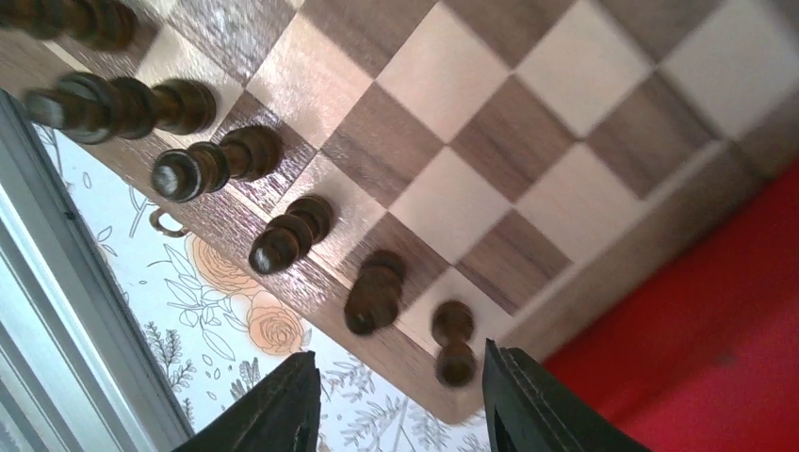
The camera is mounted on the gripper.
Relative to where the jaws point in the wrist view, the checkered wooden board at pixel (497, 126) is 0.046 metres up.
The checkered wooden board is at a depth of 0.129 metres.
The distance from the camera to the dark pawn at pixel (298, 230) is 0.117 metres.
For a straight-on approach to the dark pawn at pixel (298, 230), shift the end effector 0.033 metres to the left and 0.021 metres up.
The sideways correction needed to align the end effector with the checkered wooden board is 0.027 metres to the right.
